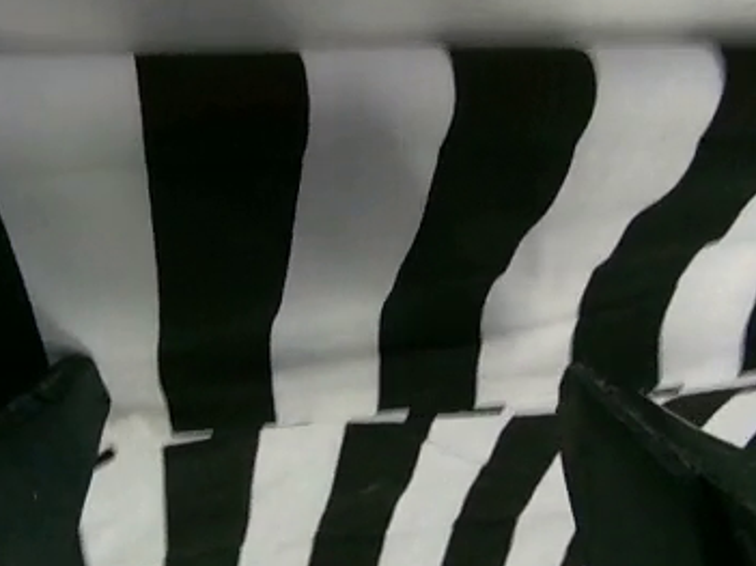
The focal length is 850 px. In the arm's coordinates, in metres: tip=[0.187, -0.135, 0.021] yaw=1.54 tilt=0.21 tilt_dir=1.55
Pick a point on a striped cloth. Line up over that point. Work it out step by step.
Striped cloth: pixel (332, 267)
Going straight down, the gripper lands at: (314, 339)
Gap right in the image ≈ 0.003 m
Gap up in the image ≈ 0.019 m
Image right, in the arm's axes = (cos(yaw), sin(yaw)) = (cos(1.54), sin(1.54)) = (0.031, 1.000)
Image up, in the arm's axes = (-sin(yaw), cos(yaw)) = (-1.000, 0.031)
Move = gap right × image right + gap up × image up = 0.003 × (0.031, 1.000) + 0.019 × (-1.000, 0.031) = (-0.019, 0.004) m
New position = tip + move = (0.187, -0.135) + (-0.019, 0.004) = (0.168, -0.131) m
Distance to move = √((-0.019)² + 0.004²) = 0.019 m
Lined up already (within 0.02 m)? 0.019 < 0.02, so yes
